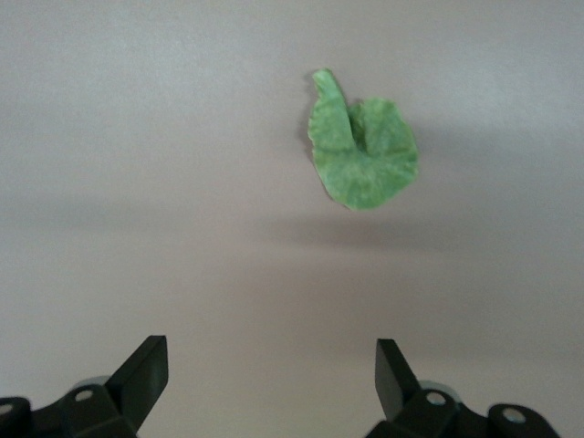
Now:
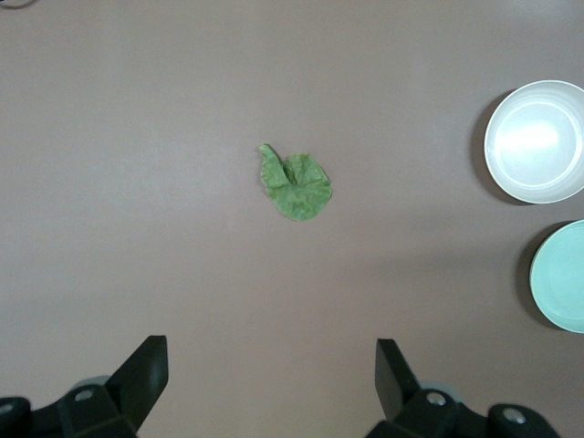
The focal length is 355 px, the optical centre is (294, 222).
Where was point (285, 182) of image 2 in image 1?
[349, 144]
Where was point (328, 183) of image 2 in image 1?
[414, 158]
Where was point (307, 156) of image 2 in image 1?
[393, 105]
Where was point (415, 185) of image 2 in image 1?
[546, 185]
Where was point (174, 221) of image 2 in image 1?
[147, 176]
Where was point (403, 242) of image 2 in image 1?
[499, 264]
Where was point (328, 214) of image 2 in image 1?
[400, 207]
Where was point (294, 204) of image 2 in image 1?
[354, 184]
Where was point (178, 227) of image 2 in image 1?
[153, 188]
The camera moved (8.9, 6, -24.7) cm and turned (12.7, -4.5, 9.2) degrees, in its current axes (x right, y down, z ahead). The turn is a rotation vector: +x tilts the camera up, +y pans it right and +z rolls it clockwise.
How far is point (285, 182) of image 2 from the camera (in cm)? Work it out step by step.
Match in image 1: (349, 144)
Lens distortion: small
Corrected for the turn = (349, 144) rotated by (-12.7, 4.5, -9.2) degrees = (369, 213)
Shift in x = 369 − 285 = 84 px
Pixels from centre = 369 − 294 = 75 px
Depth = (focal length × move right − pixels from centre × move ahead) ÷ shift = (355 × 8.9 − 75 × (-24.7)) ÷ 84 = (3159.5 − (-1852.5)) ÷ 84 = 5012 ÷ 84 = 59.7 cm
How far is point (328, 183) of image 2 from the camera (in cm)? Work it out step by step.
Match in image 1: (414, 158)
Lens distortion: small
Corrected for the turn = (414, 158) rotated by (-12.7, 4.5, -9.2) degrees = (437, 216)
Shift in x = 437 − 328 = 109 px
Pixels from centre = 437 − 294 = 143 px
Depth = (focal length × move right − pixels from centre × move ahead) ÷ shift = (355 × 8.9 − 143 × (-24.7)) ÷ 109 = (3159.5 − (-3532.1)) ÷ 109 = 6691.6 ÷ 109 = 61.4 cm
